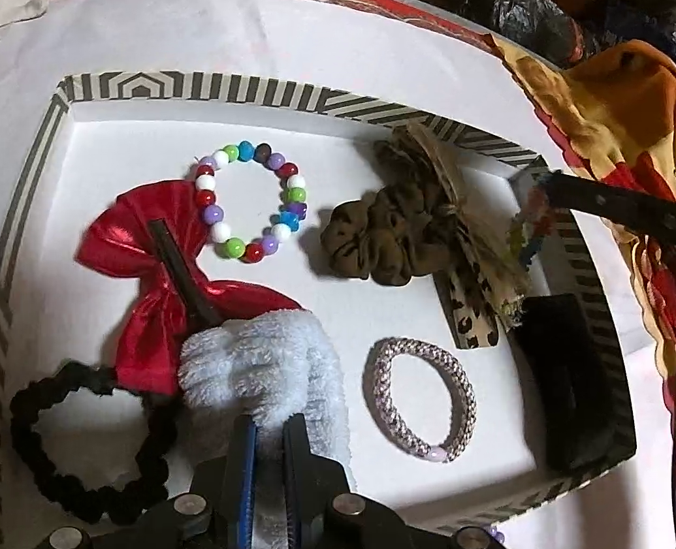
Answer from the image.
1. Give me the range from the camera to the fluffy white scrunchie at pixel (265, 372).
Roughly 11.8 centimeters.
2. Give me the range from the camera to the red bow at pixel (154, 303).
Roughly 14.1 centimeters.
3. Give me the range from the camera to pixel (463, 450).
Roughly 17.6 centimeters.
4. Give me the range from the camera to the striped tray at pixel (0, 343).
Roughly 10.5 centimeters.
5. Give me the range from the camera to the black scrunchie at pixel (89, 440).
Roughly 12.0 centimeters.
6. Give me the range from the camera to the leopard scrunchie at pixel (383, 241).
Roughly 18.6 centimeters.
